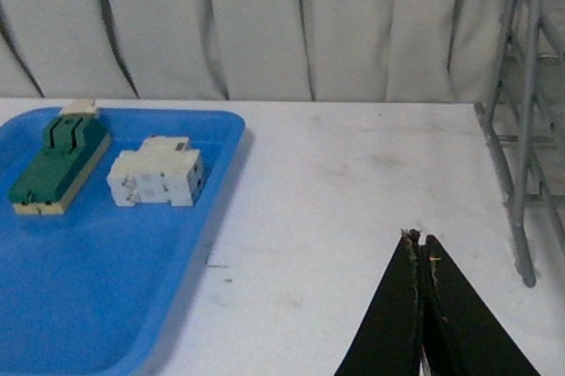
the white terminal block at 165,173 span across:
8.5 centimetres
